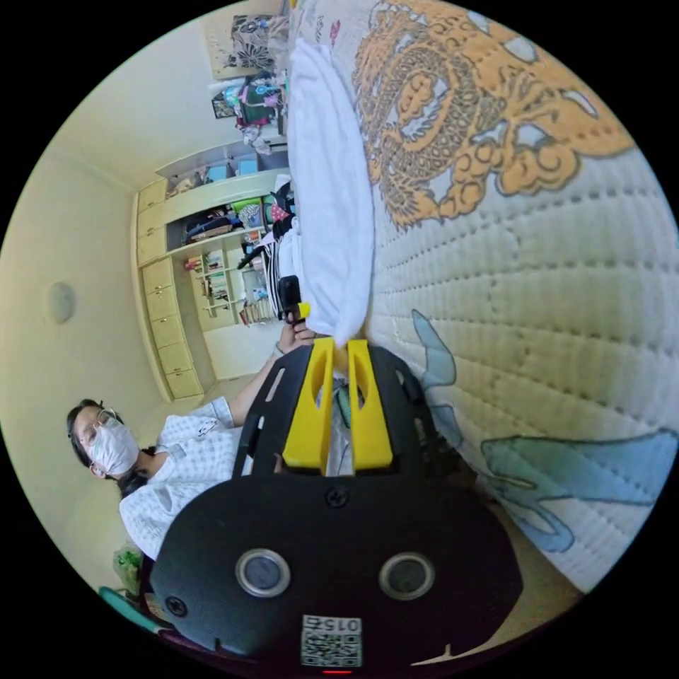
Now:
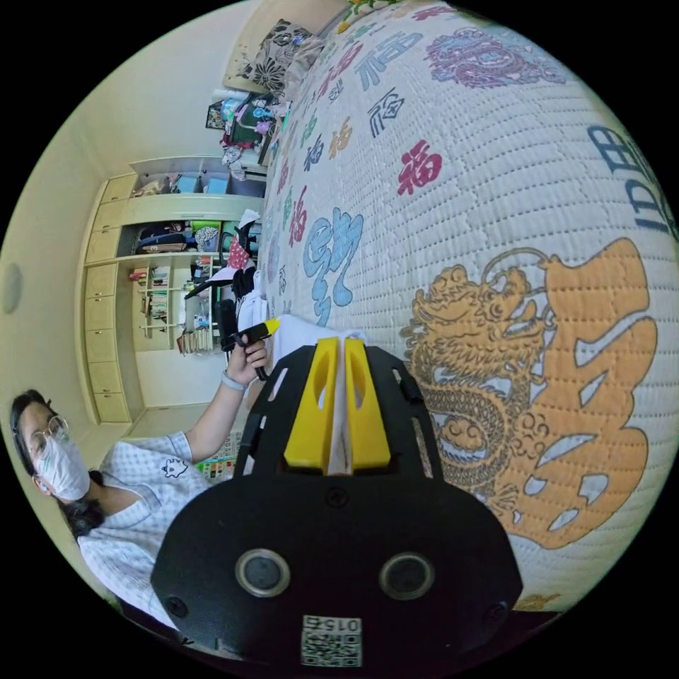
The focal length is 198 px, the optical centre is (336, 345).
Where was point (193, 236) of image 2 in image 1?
[237, 217]
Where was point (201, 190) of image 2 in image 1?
[233, 174]
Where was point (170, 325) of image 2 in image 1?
[232, 302]
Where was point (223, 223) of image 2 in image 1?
[262, 198]
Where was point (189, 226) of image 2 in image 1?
[231, 209]
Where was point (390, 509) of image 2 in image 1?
on the gripper
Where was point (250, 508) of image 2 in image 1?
on the gripper
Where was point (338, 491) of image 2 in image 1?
on the gripper
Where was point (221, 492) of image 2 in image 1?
on the gripper
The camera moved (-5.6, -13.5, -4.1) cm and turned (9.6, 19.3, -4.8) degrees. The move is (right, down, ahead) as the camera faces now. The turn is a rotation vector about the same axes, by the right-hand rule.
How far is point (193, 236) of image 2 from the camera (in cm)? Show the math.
Same point in image 1: (237, 217)
Lens distortion: too large to triangulate
Depth by eye: about 189.9 cm
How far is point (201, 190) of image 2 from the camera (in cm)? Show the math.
Same point in image 1: (233, 174)
Lens distortion: too large to triangulate
Depth by eye: about 180.4 cm
